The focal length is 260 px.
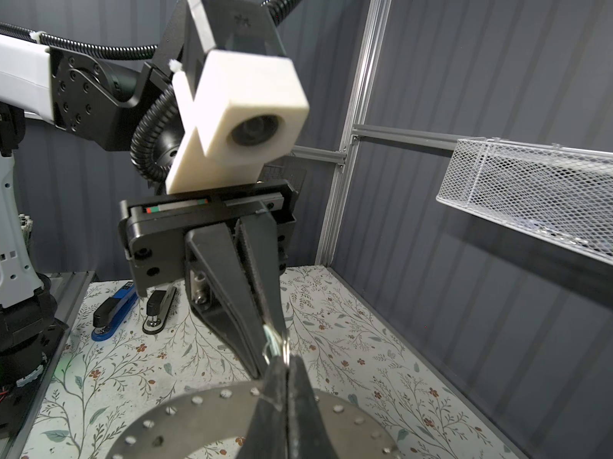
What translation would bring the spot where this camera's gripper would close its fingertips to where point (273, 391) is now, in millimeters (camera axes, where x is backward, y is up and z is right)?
(21, 5, -1)

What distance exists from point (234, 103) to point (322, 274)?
85.5 centimetres

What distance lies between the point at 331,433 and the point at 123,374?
0.501 meters

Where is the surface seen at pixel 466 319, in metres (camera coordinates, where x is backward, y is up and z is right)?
(-0.585, -0.180, 0.339)

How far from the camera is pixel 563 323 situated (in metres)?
0.454

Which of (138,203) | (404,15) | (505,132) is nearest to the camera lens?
(138,203)

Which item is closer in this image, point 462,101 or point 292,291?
point 462,101

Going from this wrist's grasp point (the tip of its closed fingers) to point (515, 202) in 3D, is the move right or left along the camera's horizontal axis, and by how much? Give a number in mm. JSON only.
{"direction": "right", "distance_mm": 319}

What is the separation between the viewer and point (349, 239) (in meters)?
0.916

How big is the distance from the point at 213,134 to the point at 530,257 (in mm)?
591

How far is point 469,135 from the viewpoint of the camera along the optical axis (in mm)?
564

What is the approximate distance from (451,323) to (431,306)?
0.174 ft

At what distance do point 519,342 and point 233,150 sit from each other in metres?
0.621

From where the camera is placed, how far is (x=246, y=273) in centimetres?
13.4

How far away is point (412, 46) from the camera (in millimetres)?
676

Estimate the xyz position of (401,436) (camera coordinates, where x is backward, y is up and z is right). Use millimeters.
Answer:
(-453, -325, 156)

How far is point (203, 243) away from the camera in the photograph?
12.2cm

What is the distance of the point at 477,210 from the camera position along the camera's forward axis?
1.465ft

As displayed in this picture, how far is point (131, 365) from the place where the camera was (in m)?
0.450

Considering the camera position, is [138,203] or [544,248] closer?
[138,203]

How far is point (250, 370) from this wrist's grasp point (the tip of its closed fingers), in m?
0.036

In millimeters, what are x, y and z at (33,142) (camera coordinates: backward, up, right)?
(-524, 183, -609)

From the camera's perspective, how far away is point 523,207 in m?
0.402

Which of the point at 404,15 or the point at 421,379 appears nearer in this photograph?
the point at 421,379

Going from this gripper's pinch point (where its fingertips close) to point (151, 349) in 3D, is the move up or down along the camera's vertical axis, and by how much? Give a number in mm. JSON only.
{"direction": "down", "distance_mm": 172}

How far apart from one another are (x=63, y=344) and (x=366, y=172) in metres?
0.835

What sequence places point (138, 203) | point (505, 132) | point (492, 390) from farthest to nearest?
1. point (492, 390)
2. point (505, 132)
3. point (138, 203)
